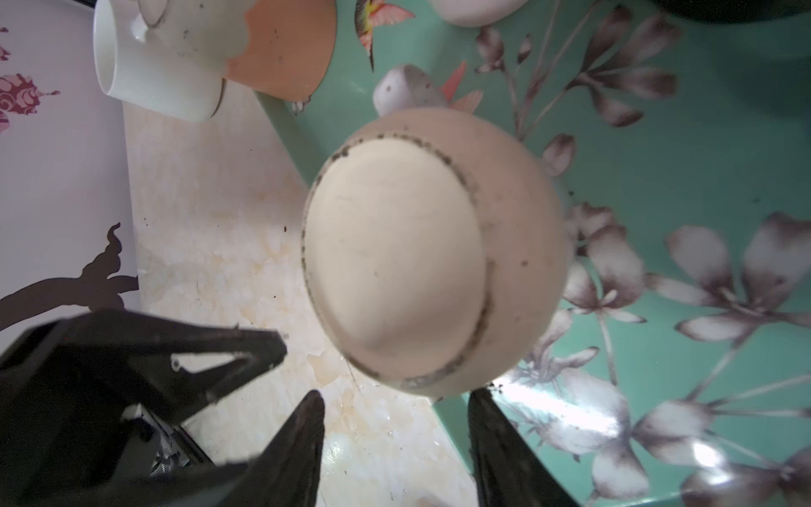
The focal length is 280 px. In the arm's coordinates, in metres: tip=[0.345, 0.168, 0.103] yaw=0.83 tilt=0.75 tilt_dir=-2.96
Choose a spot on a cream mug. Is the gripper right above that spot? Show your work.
Cream mug: pixel (435, 250)
Going straight down, the gripper lands at: (480, 328)
Offset right in the picture ≈ 0.023 m (measured in the arm's xy plane; from this camera angle, the point appears left of the landing spot)
Offset up in the picture ≈ 0.049 m
Picture right, in the arm's axes = (cos(yaw), sin(yaw)) = (cos(0.83), sin(0.83)) = (0.675, 0.738)
Picture up, in the arm's axes = (-sin(yaw), cos(yaw)) = (-0.738, 0.675)
Move = offset right * picture right + offset up * picture up = 0.023 * (0.675, 0.738) + 0.049 * (-0.738, 0.675) = (-0.021, 0.050) m
Goal = tip + move = (0.345, 0.168) + (-0.021, 0.050) = (0.324, 0.218) m
Length of the move = sqrt((-0.021)^2 + 0.050^2) = 0.054 m
Lined up (within 0.02 m)? 0.054 >= 0.02, so no
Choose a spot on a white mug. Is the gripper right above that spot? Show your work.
White mug: pixel (142, 74)
Going straight down, the gripper lands at: (480, 328)
Offset right in the picture ≈ -0.290 m
Offset up in the picture ≈ 0.188 m
Picture right, in the arm's axes = (cos(yaw), sin(yaw)) = (cos(0.83), sin(0.83)) = (0.675, 0.738)
Picture up, in the arm's axes = (-sin(yaw), cos(yaw)) = (-0.738, 0.675)
Move = offset right * picture right + offset up * picture up = -0.290 * (0.675, 0.738) + 0.188 * (-0.738, 0.675) = (-0.334, -0.087) m
Goal = tip + move = (0.345, 0.168) + (-0.334, -0.087) = (0.011, 0.081) m
Length of the move = sqrt((-0.334)^2 + (-0.087)^2) = 0.345 m
Lined up (within 0.02 m)? 0.345 >= 0.02, so no
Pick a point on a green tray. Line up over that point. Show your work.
Green tray: pixel (677, 148)
Going straight down, the gripper lands at: (480, 328)
Offset right in the picture ≈ 0.079 m
Offset up in the picture ≈ 0.084 m
Picture right, in the arm's axes = (cos(yaw), sin(yaw)) = (cos(0.83), sin(0.83)) = (0.675, 0.738)
Picture up, in the arm's axes = (-sin(yaw), cos(yaw)) = (-0.738, 0.675)
Move = offset right * picture right + offset up * picture up = 0.079 * (0.675, 0.738) + 0.084 * (-0.738, 0.675) = (-0.009, 0.115) m
Goal = tip + move = (0.345, 0.168) + (-0.009, 0.115) = (0.336, 0.283) m
Length of the move = sqrt((-0.009)^2 + 0.115^2) = 0.115 m
Already lined up (within 0.02 m)? 0.115 >= 0.02, so no
